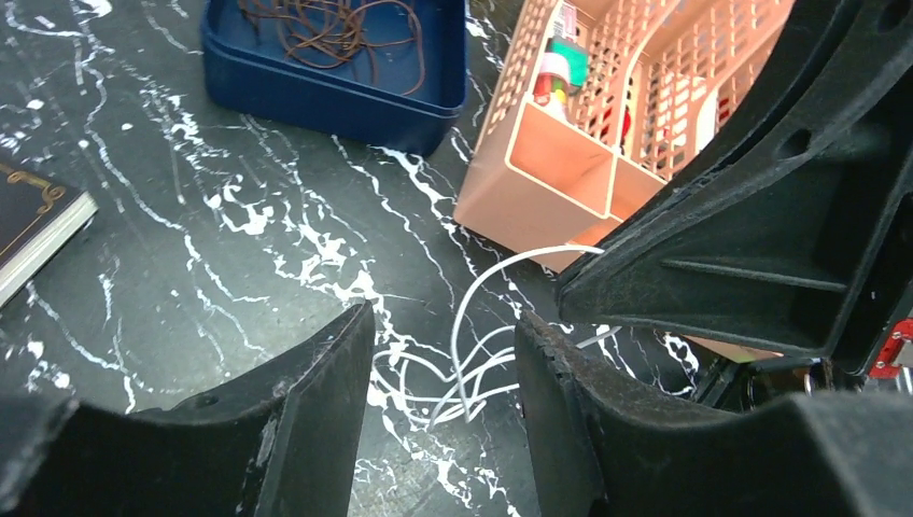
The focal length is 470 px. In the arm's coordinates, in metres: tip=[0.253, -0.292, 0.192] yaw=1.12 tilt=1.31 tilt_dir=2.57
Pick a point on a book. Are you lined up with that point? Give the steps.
Book: pixel (45, 209)
Spot straight below the gripper: (332, 392)
Error right in the image: about -0.168 m
Error up in the image: about 0.083 m
Image right, in the arm's axes = (cos(yaw), sin(yaw)) = (cos(1.12), sin(1.12)) = (0.436, 0.900)
Image up, in the arm's axes = (-sin(yaw), cos(yaw)) = (-0.900, 0.436)
Move = error right * image right + error up * image up = -0.168 * (0.436, 0.900) + 0.083 * (-0.900, 0.436) = (-0.148, -0.115) m
Goal = tip + move = (0.253, -0.292) + (-0.148, -0.115) = (0.105, -0.407) m
Distance to move = sqrt((-0.148)^2 + (-0.115)^2) = 0.187 m
Lined up (within 0.02 m)? 0.187 >= 0.02, so no
